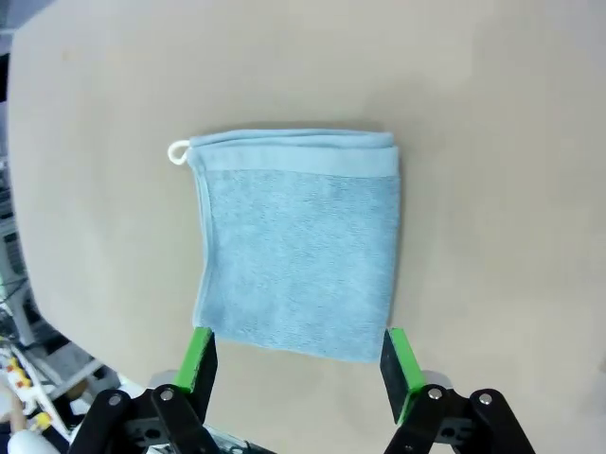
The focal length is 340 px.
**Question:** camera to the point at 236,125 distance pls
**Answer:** 26.9 cm

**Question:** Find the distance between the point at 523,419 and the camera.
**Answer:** 24.6 cm

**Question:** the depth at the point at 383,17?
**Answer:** 20.1 cm

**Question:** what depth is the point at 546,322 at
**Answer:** 21.8 cm

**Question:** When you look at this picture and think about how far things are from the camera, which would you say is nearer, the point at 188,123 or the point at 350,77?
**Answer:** the point at 350,77

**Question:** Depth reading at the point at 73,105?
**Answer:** 34.3 cm

